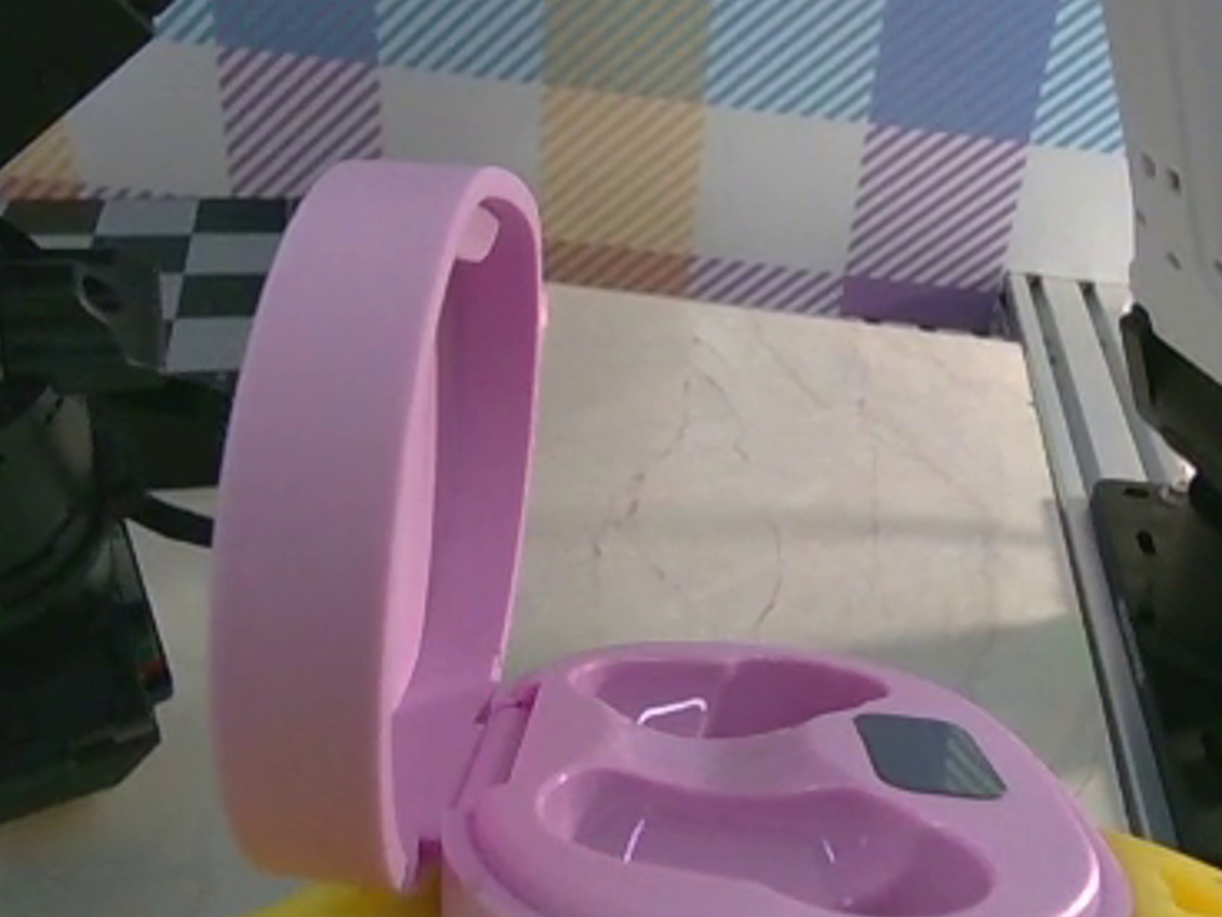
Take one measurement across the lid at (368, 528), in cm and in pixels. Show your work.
Physical span ≈ 3.7 cm
Opposite edges: (330, 880), (409, 163)
Apparent span = √((409 - 330)² + (880 - 163)²) = 721 px
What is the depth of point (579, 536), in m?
0.490
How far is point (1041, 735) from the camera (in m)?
0.428
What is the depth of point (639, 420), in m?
0.565
